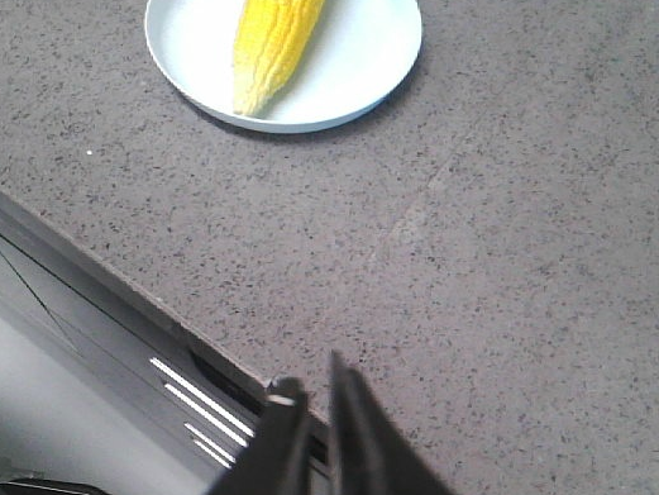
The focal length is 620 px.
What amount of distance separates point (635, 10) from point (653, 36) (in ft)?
0.090

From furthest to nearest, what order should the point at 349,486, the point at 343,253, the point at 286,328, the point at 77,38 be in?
the point at 77,38 > the point at 343,253 > the point at 286,328 > the point at 349,486

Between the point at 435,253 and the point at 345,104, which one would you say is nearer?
the point at 435,253

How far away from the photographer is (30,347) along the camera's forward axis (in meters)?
1.163

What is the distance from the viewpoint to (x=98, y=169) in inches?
14.61

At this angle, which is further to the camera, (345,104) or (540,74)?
(540,74)

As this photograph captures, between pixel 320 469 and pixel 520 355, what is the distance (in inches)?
10.33

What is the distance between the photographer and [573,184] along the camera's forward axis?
393 mm

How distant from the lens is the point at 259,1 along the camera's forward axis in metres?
0.388

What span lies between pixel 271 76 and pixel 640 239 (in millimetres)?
240

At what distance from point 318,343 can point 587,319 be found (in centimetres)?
14.9

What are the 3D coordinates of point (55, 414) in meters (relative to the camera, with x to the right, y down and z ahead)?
(-0.492, 0.299, 1.109)

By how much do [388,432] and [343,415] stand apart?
0.012m

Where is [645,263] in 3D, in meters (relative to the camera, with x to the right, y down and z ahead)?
(0.182, 0.010, 0.368)

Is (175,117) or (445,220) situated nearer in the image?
(445,220)

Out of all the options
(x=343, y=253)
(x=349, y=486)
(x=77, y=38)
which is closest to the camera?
(x=349, y=486)

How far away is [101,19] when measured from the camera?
0.434 metres

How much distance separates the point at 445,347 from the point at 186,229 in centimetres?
15.9

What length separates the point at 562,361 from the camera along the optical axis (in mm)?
333

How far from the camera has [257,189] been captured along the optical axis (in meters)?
0.373

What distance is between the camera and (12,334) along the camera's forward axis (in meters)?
1.172

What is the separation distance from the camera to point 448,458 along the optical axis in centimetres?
30.3

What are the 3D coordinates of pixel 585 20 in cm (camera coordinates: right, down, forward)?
(18.8, -16.7, 47.0)
